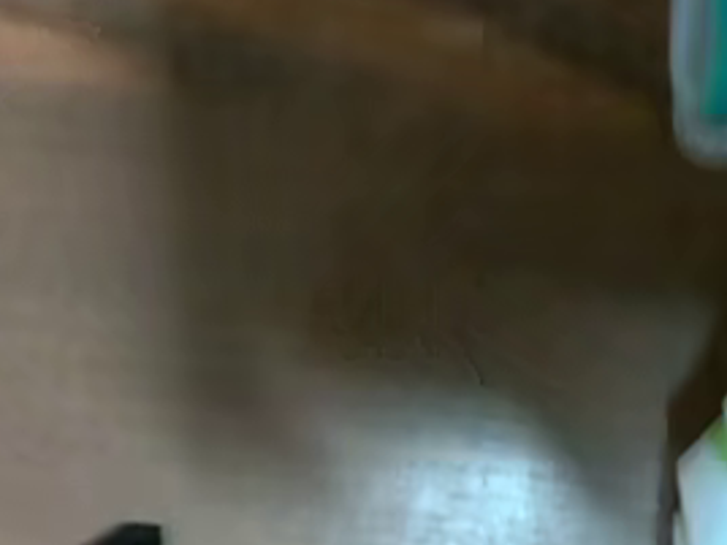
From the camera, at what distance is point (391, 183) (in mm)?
109

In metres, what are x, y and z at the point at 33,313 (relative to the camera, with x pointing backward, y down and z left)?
(-0.125, 0.005, 0.043)

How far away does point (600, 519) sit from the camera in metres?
0.11

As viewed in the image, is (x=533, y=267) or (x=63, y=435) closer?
(x=533, y=267)

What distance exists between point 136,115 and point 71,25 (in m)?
0.01

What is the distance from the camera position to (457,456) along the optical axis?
0.12 m

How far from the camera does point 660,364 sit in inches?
4.20

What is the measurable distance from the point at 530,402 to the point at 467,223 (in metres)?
0.03

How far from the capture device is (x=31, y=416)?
129mm

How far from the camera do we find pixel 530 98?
10.3 centimetres

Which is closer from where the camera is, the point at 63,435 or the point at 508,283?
the point at 508,283

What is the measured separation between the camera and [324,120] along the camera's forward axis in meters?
0.11

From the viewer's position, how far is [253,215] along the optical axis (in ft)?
0.38

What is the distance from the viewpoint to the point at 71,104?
11.6 cm

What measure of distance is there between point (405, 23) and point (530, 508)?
64 mm

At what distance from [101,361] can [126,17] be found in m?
0.04

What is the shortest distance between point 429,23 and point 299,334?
4.3 cm

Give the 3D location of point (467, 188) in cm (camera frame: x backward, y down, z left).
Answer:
(-10.7, -1.0, -1.3)

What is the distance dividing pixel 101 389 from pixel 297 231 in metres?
0.04

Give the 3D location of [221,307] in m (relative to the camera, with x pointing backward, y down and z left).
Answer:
(-0.119, 0.005, 0.018)

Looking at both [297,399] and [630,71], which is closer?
[630,71]
